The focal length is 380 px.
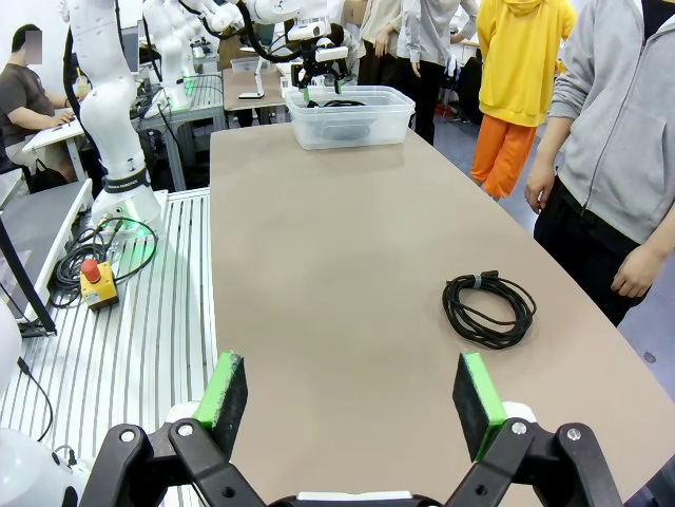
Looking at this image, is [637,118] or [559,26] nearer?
[637,118]

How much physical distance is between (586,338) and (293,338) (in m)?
0.440

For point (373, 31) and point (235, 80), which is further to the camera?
point (235, 80)

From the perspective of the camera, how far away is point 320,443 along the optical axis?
38.7cm

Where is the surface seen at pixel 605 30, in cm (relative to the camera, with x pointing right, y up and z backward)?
(61.7, 53.5, -61.2)

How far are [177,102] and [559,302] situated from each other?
6.325ft

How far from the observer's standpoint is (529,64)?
145.3 cm

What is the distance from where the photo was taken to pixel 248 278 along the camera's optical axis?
587 mm

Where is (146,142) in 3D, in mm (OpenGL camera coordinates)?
(-1332, 822, -2323)

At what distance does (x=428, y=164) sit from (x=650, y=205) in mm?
550

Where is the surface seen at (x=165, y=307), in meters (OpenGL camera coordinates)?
(-0.357, -0.094, -0.725)

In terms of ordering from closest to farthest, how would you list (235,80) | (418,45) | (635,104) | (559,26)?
(635,104) → (559,26) → (418,45) → (235,80)

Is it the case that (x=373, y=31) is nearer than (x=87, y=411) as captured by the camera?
No

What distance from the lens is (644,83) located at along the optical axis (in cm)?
55.8

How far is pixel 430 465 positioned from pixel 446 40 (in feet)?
7.027

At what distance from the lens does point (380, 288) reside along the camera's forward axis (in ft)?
1.889

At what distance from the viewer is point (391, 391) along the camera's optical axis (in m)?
0.441

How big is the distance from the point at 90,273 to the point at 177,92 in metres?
1.445

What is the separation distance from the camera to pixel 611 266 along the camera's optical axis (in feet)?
2.510

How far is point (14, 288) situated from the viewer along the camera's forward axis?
65.0 centimetres

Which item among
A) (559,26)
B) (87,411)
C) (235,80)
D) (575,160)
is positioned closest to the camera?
(87,411)

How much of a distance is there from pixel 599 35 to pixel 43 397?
1406mm

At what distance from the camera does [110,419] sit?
0.523m
